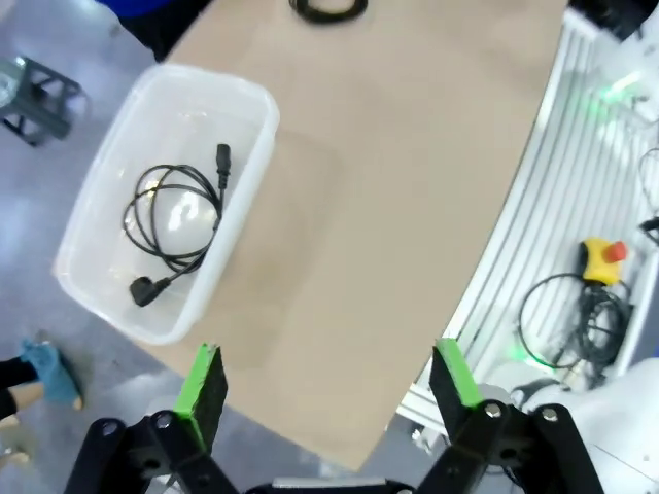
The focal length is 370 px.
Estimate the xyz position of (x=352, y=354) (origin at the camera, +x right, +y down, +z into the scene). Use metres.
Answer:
(0.034, 0.136, 0.495)

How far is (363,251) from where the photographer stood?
1.666 ft

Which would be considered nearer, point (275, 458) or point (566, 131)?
point (566, 131)

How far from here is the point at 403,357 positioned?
49.3 cm

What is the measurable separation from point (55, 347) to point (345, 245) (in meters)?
1.685

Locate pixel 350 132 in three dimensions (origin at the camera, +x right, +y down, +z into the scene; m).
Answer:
(0.034, -0.178, 0.523)

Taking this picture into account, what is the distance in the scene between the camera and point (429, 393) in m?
0.630

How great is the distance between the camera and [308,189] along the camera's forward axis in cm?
51.8

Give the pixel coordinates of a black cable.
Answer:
(173, 221)

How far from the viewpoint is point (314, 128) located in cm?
52.6

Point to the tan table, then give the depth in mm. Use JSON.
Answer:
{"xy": [392, 207], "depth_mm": 512}

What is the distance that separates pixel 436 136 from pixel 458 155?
44 millimetres

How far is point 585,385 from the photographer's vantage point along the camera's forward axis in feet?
1.930

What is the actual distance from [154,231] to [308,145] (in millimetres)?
254

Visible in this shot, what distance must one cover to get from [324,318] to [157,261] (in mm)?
258

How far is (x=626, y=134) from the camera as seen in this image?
0.654m

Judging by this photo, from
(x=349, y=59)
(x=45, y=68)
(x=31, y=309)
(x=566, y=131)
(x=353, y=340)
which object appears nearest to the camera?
(x=353, y=340)

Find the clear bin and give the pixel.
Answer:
[165,124]

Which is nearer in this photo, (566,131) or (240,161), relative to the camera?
(240,161)

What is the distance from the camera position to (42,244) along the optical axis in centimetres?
146.7
